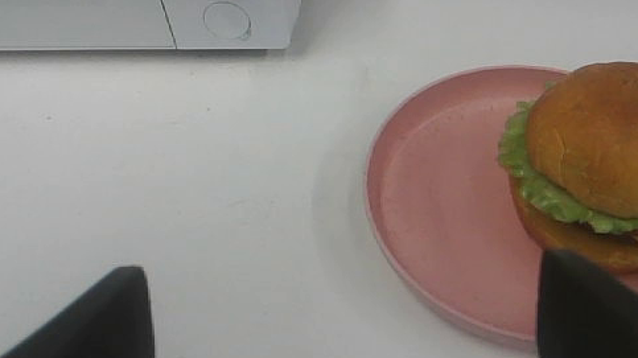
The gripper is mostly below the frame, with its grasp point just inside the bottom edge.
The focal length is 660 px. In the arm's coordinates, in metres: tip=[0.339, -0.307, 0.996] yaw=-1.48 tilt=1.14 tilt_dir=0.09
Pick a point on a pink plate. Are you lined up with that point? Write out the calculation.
Pink plate: pixel (440, 196)
Going straight down, the gripper lands: below the picture
Error right in the picture ≈ 0.071 m
Error up in the picture ≈ 0.215 m
Picture right, in the arm's axes = (cos(yaw), sin(yaw)) = (cos(-1.48), sin(-1.48)) = (0.091, -0.996)
Picture up, in the arm's axes = (-sin(yaw), cos(yaw)) = (0.996, 0.091)
Move = error right × picture right + error up × picture up = 0.071 × (0.091, -0.996) + 0.215 × (0.996, 0.091) = (0.221, -0.051) m
New position = tip + move = (0.339, -0.307) + (0.221, -0.051) = (0.560, -0.358) m
Length of the move = √(0.221² + (-0.051)²) = 0.227 m
Lined up (within 0.02 m)? 0.227 ≥ 0.02, so no
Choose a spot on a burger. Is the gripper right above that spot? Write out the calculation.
Burger: pixel (625, 161)
Going straight down, the gripper lands: below the picture
Error right in the picture ≈ 0.143 m
Error up in the picture ≈ 0.164 m
Picture right, in the arm's axes = (cos(yaw), sin(yaw)) = (cos(-1.48), sin(-1.48)) = (0.091, -0.996)
Picture up, in the arm's axes = (-sin(yaw), cos(yaw)) = (0.996, 0.091)
Move = error right × picture right + error up × picture up = 0.143 × (0.091, -0.996) + 0.164 × (0.996, 0.091) = (0.176, -0.128) m
New position = tip + move = (0.339, -0.307) + (0.176, -0.128) = (0.515, -0.435) m
Length of the move = √(0.176² + (-0.128)²) = 0.218 m
Lined up (within 0.02 m)? 0.218 ≥ 0.02, so no
